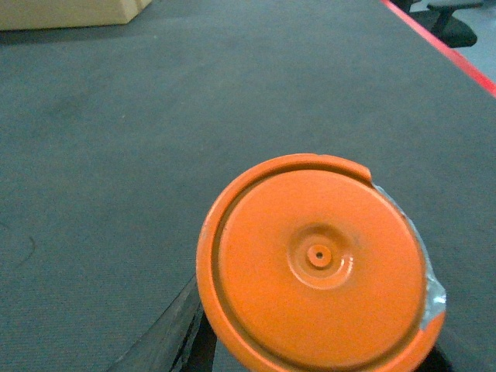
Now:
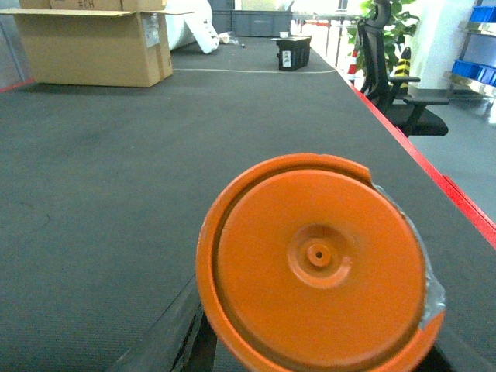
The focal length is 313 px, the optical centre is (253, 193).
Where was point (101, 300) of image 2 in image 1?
out of view
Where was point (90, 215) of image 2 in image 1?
[88, 234]
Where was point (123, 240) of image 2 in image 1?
[142, 273]
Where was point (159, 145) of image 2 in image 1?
[157, 109]
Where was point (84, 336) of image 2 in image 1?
out of view
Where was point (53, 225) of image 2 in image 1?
[40, 256]
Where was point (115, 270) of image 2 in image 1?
[141, 328]
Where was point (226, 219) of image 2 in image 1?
moved
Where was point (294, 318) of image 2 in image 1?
moved
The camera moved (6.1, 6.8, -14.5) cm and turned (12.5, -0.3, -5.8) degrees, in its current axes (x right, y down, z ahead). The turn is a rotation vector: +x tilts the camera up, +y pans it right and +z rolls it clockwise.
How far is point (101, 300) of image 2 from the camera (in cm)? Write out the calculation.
Same point in image 1: out of view, so can't triangulate
Estimated depth: about 35.0 cm
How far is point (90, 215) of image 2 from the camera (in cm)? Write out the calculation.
Same point in image 1: (88, 234)
Lens distortion: small
With the camera's turn undone = (88, 234) rotated by (-12.5, 0.3, 5.8) degrees = (75, 288)
Shift in y = 288 - 215 = 73 px
Pixels from centre = 288 - 193 = 95 px
Depth = (focal length * move down - pixels from centre * move ahead) / shift = (313 * 6.8 - 95 * (-14.5)) / 73 = (2128.4 - (-1377.5)) / 73 = 3505.9 / 73 = 48.0 cm
